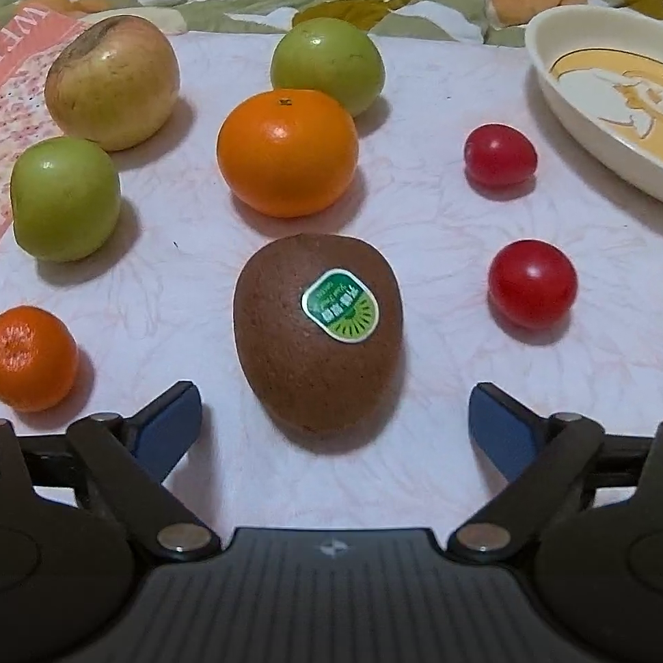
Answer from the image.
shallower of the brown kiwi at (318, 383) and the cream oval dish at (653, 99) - the brown kiwi
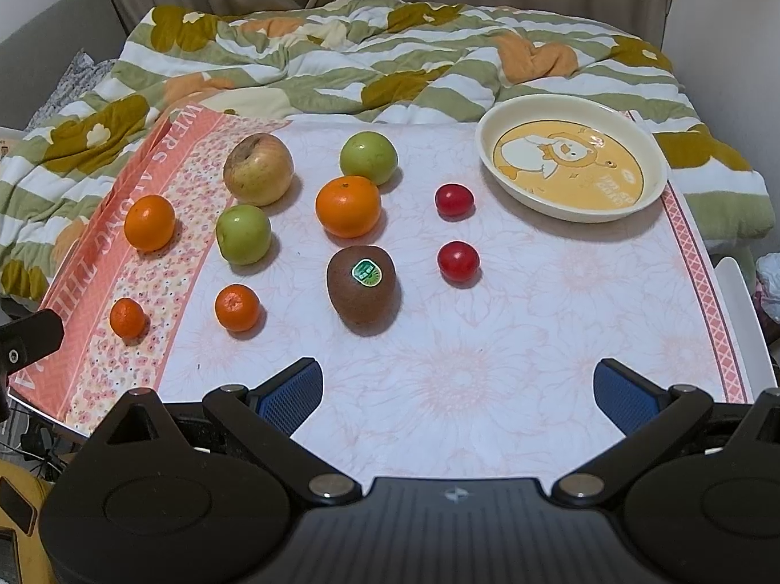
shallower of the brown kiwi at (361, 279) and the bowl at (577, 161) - the brown kiwi
